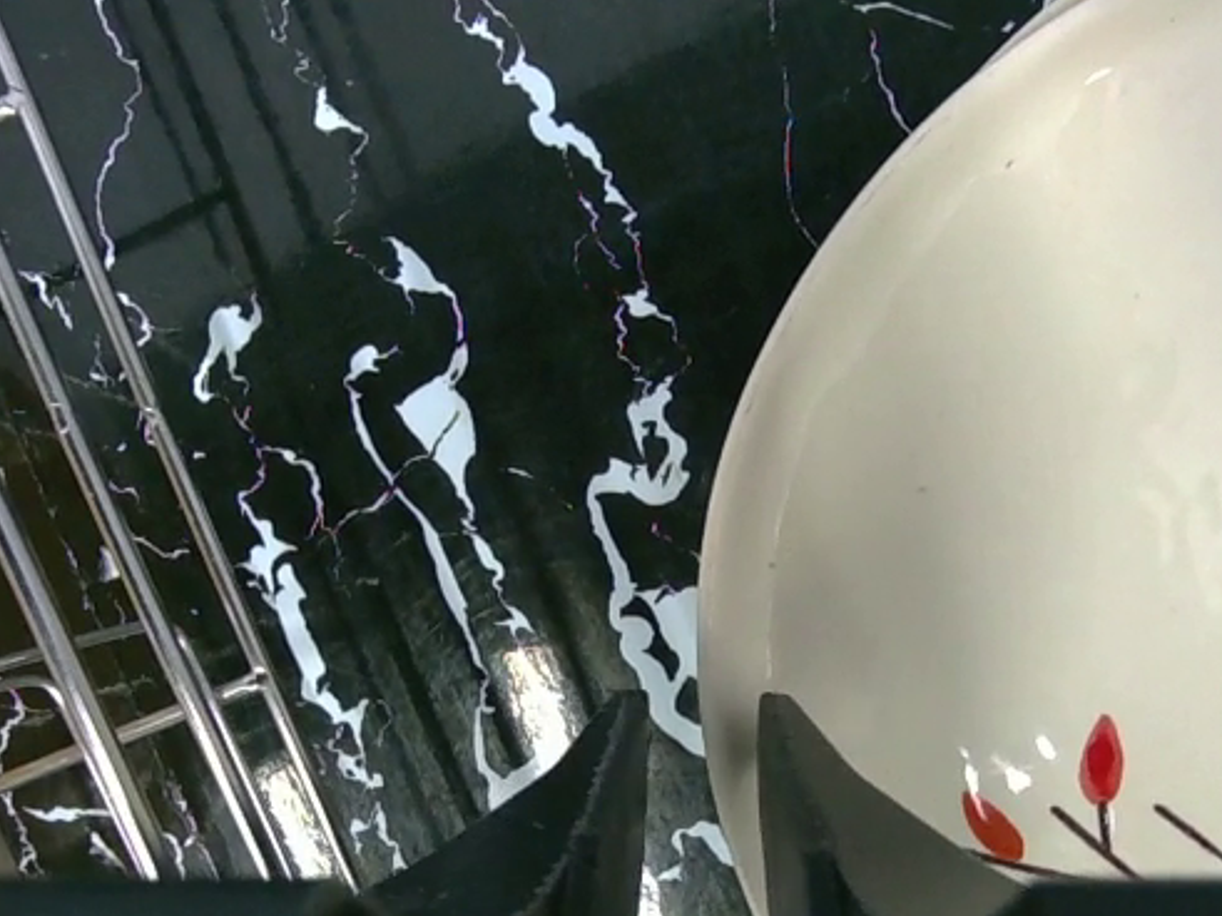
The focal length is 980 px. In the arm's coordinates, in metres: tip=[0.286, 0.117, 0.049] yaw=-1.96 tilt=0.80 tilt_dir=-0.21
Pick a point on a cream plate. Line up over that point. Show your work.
Cream plate: pixel (1151, 481)
Going straight down, the gripper lands at: (710, 705)
Gap right in the image ≈ 0.070 m
Gap up in the image ≈ 0.035 m
Image right, in the arm's axes = (cos(yaw), sin(yaw)) = (cos(-1.96), sin(-1.96)) = (-0.379, -0.925)
Image up, in the arm's axes = (-sin(yaw), cos(yaw)) = (0.925, -0.379)
Move = gap right * image right + gap up * image up = 0.070 * (-0.379, -0.925) + 0.035 * (0.925, -0.379) = (0.006, -0.078) m
New position = tip + move = (0.286, 0.117) + (0.006, -0.078) = (0.292, 0.039) m
Distance to move = sqrt(0.006^2 + (-0.078)^2) = 0.078 m
Lined up already (within 0.02 m)? 0.078 >= 0.02, so no
